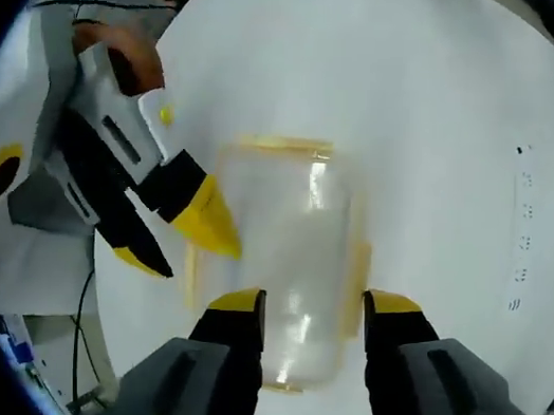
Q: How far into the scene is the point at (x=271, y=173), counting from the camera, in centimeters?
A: 21.4 cm
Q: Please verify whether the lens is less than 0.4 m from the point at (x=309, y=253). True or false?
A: True
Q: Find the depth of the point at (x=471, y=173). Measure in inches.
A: 6.8 in
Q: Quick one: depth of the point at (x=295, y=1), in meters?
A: 0.235 m
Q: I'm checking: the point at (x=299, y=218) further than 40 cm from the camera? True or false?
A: False
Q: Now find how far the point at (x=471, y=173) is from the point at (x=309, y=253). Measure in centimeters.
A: 19.6 cm
